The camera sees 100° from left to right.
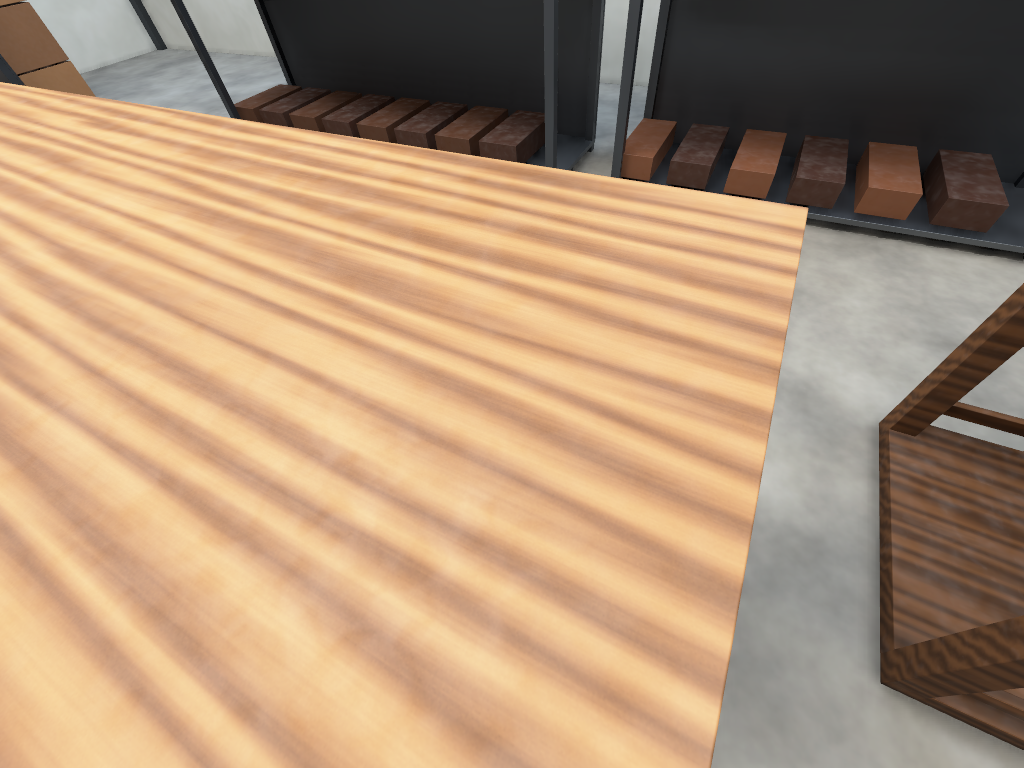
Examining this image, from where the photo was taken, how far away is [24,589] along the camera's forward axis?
31.0cm

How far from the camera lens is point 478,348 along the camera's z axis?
0.433 m

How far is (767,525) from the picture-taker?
1.086 metres

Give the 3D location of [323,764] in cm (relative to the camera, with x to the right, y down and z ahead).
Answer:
(-10.4, 20.9, 23.6)

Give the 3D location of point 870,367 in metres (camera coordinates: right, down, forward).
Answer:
(1.150, -0.053, 1.380)

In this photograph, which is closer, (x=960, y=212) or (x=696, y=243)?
(x=696, y=243)

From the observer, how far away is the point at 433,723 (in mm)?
244

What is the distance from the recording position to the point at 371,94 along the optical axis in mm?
2859

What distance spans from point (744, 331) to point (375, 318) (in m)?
0.382

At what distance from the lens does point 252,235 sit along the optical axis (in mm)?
607

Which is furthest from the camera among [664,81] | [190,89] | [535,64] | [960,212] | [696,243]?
[190,89]

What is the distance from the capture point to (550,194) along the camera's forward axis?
622 millimetres

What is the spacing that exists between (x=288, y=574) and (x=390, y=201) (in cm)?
53.0

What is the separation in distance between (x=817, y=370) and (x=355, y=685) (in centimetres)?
157.8

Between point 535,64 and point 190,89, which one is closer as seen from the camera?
point 535,64

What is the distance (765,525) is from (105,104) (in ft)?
6.407

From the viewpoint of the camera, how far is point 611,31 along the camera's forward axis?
3.023 m

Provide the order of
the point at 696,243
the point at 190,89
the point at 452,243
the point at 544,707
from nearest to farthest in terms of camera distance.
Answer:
the point at 544,707 → the point at 696,243 → the point at 452,243 → the point at 190,89

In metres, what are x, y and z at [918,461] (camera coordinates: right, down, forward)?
(1.053, 0.201, 1.114)

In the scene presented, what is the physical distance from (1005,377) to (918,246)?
2.324ft

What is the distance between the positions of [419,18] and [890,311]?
9.167ft

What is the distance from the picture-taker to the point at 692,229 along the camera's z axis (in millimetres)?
540

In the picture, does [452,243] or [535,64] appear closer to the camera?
[452,243]
